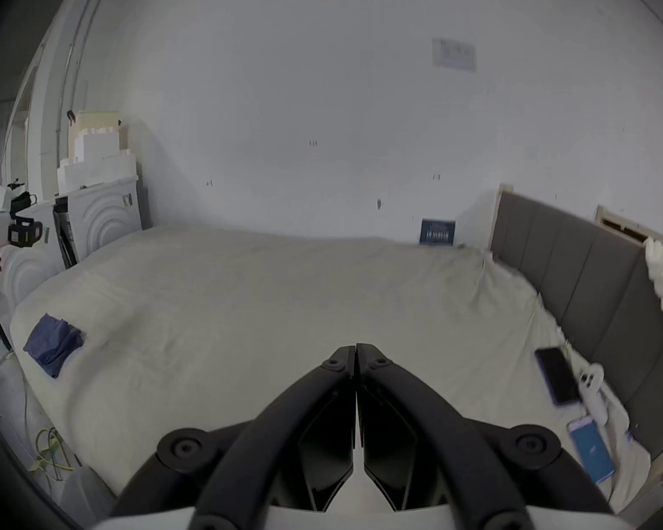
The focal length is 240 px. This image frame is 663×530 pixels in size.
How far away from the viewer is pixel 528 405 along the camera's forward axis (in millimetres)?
311

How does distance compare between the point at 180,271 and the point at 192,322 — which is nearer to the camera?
the point at 192,322

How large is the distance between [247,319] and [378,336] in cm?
32.7

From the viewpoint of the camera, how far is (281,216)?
4.176 feet

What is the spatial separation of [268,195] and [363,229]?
0.535 meters

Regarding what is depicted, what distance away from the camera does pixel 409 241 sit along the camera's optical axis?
119.1cm

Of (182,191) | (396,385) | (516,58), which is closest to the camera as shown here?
(396,385)

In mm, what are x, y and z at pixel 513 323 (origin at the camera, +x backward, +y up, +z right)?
(-516, -169, 475)

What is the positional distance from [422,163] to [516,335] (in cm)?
86.5

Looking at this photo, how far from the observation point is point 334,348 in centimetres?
52.0

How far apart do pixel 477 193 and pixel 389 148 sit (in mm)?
495

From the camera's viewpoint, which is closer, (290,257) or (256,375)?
(256,375)

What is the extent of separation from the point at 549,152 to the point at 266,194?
155.3cm

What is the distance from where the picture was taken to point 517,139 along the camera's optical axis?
852 millimetres

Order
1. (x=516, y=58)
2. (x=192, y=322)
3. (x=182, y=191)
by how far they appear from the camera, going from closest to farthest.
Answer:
1. (x=192, y=322)
2. (x=516, y=58)
3. (x=182, y=191)

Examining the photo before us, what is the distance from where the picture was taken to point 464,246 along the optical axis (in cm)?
107.2

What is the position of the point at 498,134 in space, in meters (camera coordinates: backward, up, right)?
(-0.871, 0.625, 0.799)

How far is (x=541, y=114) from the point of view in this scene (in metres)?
0.752

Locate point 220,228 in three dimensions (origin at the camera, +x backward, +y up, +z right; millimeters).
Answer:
(-1377, 210, -680)

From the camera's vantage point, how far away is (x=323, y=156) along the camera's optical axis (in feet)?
3.616

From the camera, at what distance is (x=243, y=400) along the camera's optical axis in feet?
1.288

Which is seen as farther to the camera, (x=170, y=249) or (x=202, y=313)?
(x=170, y=249)

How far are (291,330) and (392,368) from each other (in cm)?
52.0
